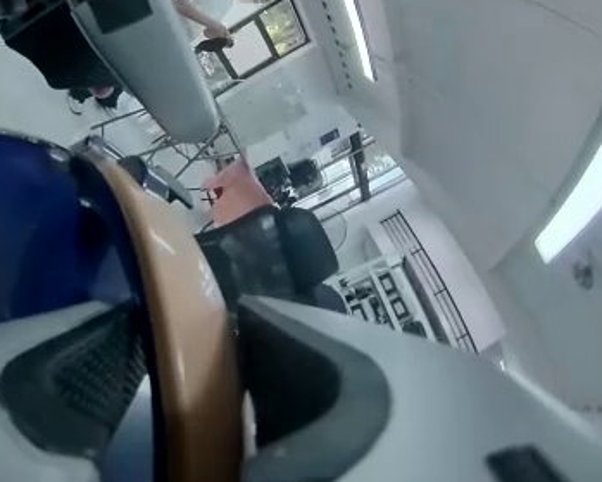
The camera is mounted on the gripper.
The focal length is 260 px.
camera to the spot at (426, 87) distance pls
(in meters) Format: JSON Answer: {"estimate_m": 2.535}
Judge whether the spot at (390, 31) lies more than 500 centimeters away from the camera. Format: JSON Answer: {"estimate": false}
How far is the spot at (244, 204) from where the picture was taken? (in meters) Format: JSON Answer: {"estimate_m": 2.397}
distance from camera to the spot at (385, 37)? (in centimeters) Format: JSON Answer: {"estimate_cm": 236.0}
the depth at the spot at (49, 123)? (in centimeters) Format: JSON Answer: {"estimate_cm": 109.5}
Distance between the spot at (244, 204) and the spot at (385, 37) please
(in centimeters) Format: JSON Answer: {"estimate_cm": 232.1}
